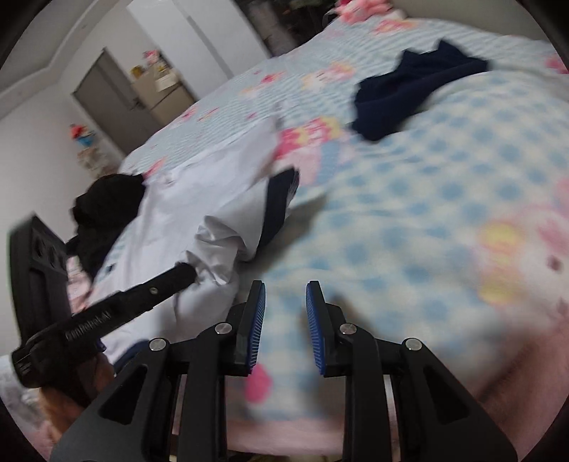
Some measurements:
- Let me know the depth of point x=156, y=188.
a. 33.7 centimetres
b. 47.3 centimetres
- b.
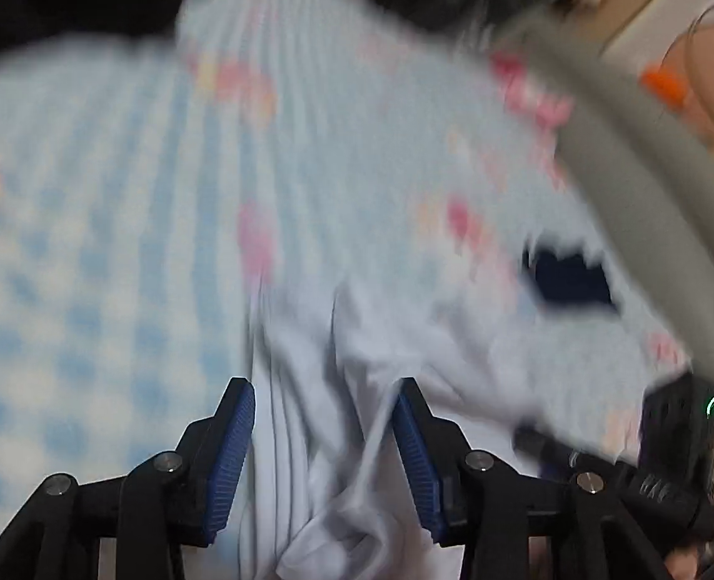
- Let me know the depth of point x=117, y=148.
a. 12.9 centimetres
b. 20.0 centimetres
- b.
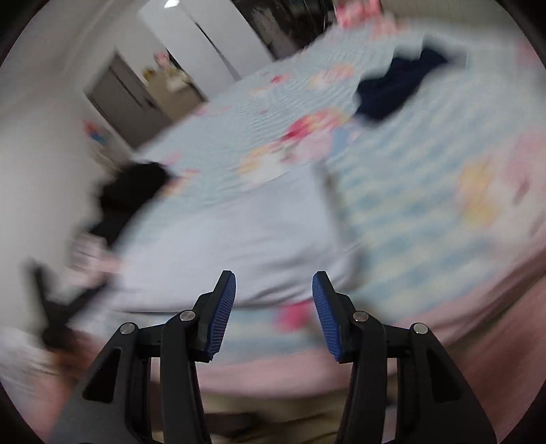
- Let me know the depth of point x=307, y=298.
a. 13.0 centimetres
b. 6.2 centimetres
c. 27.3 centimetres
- a.
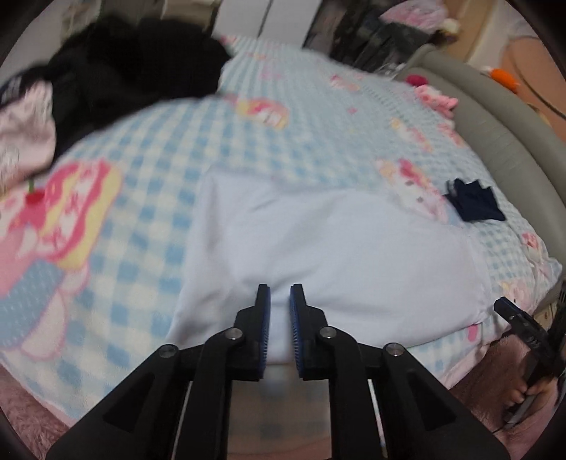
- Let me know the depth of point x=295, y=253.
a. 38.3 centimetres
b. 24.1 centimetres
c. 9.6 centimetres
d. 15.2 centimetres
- d.
